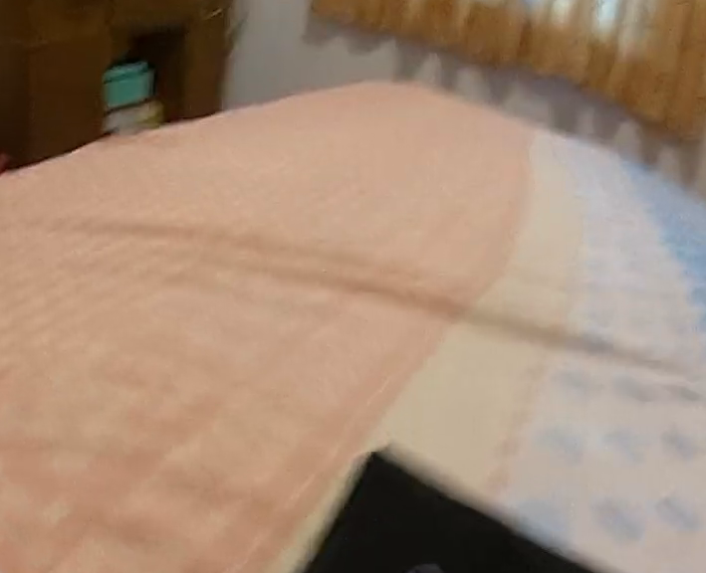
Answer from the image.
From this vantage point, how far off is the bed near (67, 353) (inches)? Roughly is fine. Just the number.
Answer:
10
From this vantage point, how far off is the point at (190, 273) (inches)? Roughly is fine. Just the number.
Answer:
14
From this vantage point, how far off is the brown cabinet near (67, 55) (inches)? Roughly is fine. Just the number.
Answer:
60
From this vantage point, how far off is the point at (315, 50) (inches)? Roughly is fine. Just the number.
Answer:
91
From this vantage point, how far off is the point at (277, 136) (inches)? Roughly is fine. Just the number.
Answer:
28
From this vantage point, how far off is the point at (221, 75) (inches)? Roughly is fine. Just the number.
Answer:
91
